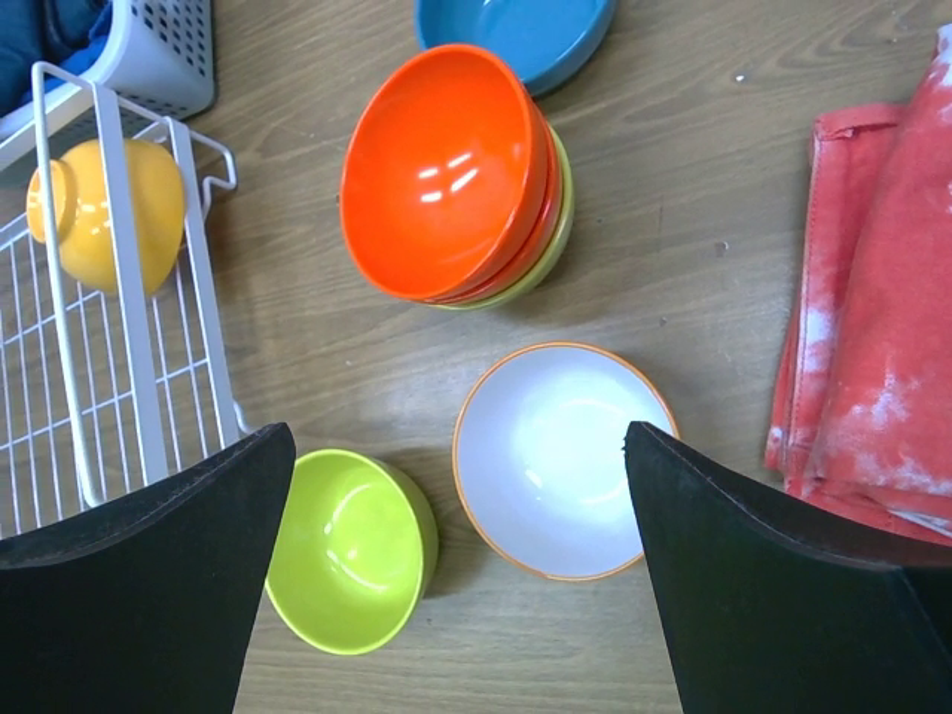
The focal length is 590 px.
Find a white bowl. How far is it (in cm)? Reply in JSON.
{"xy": [543, 423], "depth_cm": 32.2}
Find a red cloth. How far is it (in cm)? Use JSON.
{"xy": [860, 424], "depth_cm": 21.1}
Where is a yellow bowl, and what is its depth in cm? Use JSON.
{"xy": [537, 274], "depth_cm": 28.4}
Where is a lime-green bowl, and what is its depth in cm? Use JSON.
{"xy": [354, 549], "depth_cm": 37.3}
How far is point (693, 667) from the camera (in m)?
0.103
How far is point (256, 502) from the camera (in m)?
0.125
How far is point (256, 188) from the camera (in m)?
0.437
